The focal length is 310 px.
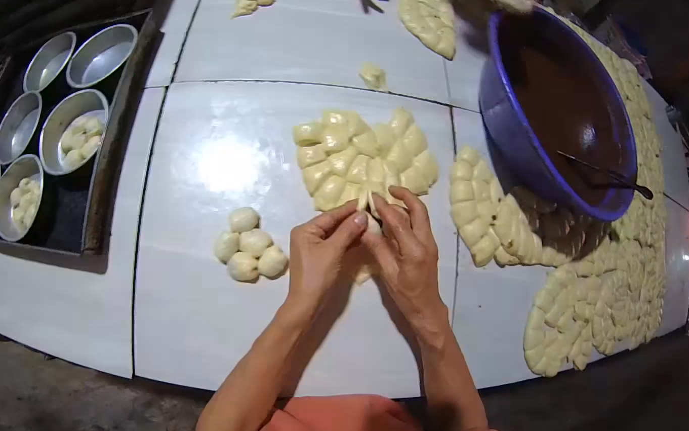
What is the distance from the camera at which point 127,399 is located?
0.730m

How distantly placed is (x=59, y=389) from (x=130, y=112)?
1034 millimetres

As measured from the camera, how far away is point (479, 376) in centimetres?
46.3

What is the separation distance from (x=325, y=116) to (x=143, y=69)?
347mm

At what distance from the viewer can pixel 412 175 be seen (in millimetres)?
469

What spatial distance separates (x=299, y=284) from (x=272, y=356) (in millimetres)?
86

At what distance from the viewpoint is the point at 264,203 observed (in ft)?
1.448

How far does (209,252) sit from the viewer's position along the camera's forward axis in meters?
0.420

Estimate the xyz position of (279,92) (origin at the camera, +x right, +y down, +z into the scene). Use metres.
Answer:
(-0.102, -0.206, 0.480)

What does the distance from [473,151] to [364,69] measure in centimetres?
23.3

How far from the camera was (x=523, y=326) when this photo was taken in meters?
0.486

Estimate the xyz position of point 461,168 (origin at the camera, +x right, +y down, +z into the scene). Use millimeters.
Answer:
(195, -78, 487)

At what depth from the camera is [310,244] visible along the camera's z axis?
1.115ft

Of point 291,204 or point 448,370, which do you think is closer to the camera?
point 448,370

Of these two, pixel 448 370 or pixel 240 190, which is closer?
pixel 448 370

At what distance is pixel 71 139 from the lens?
36.7cm

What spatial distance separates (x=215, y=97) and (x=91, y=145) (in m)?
0.229

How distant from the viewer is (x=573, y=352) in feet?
1.609

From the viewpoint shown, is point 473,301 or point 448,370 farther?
point 473,301

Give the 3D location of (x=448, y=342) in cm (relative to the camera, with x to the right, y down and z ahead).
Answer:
(13.1, 15.0, 34.2)

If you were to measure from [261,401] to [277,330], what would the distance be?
91 mm
